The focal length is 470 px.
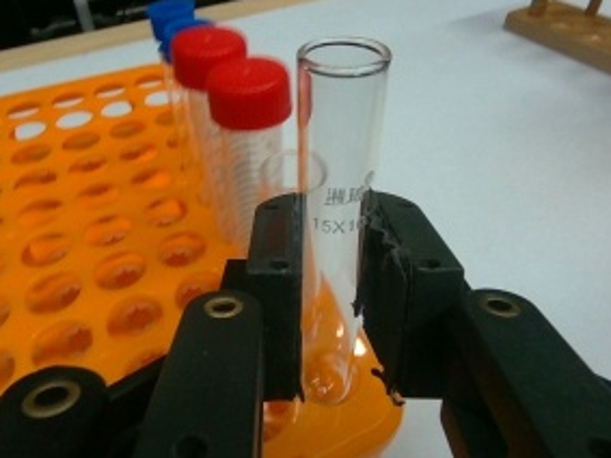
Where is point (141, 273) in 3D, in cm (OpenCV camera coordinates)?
(-5.9, 1.6, 16.6)

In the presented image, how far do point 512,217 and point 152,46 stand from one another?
0.33 meters

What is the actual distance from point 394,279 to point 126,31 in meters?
0.49

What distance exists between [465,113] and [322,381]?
27.4cm

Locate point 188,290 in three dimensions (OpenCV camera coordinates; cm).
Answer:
(-4.1, 2.1, 16.2)

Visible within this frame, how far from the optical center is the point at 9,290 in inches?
6.15

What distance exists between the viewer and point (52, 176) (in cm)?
20.4

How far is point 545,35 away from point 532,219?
23.7 cm

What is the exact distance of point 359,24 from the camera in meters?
0.44

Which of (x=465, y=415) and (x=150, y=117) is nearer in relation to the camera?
(x=465, y=415)

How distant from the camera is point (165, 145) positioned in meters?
0.22

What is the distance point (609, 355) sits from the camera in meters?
0.20

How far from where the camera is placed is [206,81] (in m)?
0.12

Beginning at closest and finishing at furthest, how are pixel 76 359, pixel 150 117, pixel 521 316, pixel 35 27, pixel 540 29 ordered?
pixel 521 316, pixel 76 359, pixel 150 117, pixel 540 29, pixel 35 27

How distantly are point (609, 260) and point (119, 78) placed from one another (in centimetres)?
27.8

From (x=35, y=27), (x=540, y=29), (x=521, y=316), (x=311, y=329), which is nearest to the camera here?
(x=521, y=316)

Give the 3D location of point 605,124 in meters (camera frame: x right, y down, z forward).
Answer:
(0.205, -0.072, 0.324)

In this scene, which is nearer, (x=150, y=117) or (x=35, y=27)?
(x=150, y=117)

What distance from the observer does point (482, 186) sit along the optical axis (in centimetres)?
27.4

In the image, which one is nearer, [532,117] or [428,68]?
[532,117]

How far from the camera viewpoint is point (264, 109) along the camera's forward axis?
11.0 centimetres

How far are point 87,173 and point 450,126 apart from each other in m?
0.23

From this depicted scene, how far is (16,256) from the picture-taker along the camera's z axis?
6.59 inches
